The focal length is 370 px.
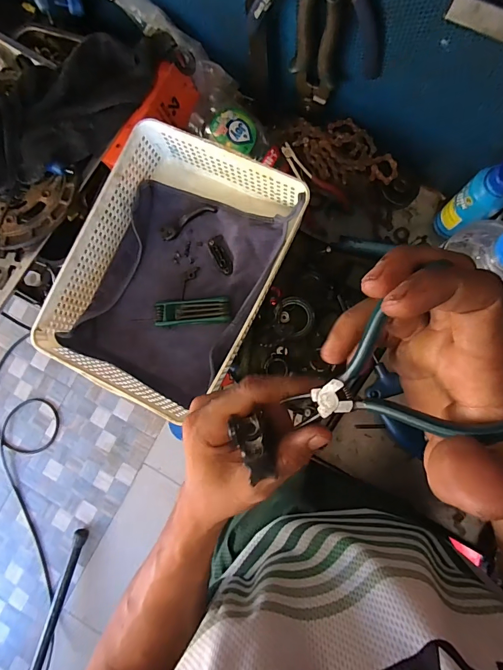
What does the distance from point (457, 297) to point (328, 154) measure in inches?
17.43

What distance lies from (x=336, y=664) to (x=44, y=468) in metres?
1.51

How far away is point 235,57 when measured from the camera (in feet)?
1.58

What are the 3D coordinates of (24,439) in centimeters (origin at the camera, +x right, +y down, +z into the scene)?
(-87.4, 40.3, 144.0)

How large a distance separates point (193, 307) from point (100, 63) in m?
0.34

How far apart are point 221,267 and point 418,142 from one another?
309 millimetres

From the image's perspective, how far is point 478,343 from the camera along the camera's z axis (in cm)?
16.1

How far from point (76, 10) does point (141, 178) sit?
204mm

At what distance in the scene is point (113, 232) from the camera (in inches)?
20.70

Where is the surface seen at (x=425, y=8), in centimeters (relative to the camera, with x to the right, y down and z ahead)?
(15.4, -28.9, 33.0)

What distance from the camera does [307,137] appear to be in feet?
1.72

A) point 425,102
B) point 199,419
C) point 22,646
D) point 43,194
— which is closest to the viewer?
point 199,419

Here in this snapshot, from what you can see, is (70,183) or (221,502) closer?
(221,502)

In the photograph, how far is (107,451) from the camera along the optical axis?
4.592 ft

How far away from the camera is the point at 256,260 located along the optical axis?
20.24 inches

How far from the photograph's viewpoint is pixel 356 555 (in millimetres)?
302

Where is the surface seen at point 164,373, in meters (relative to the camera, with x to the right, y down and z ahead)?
(-0.123, 0.055, 0.530)

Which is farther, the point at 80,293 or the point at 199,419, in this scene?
the point at 80,293

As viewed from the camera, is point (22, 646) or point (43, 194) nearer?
point (43, 194)

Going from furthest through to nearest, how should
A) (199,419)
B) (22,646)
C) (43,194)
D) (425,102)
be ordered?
(22,646), (43,194), (425,102), (199,419)

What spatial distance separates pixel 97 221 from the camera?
48.9 cm

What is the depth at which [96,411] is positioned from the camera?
144.4cm

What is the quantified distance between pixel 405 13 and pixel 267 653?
20.74 inches
